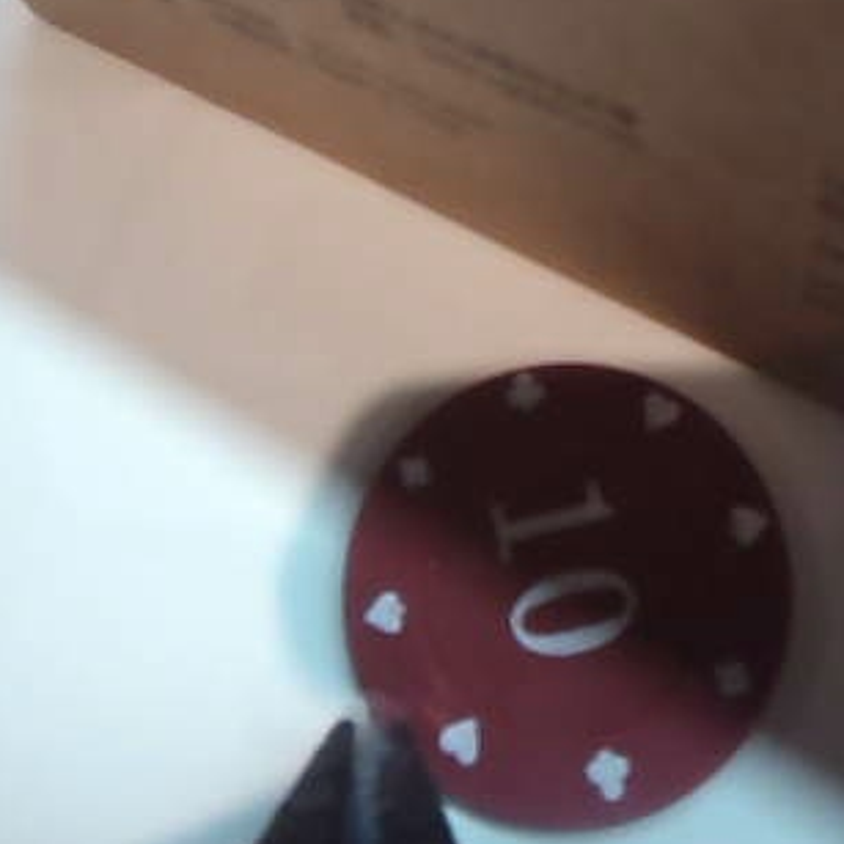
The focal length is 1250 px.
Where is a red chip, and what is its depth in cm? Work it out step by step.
Pixel: (567, 573)
Edges: (423, 419), (716, 768)
Size in the image = sqrt((716 - 423)**2 + (768 - 419)**2) = 456 px
Physical size ~ 3.8 cm
Depth = focal length * physical size / size in the image = 1250 * 3.8 / 456 = 10.4 cm
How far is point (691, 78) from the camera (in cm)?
7.1
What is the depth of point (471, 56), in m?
0.086
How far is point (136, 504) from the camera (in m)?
0.119
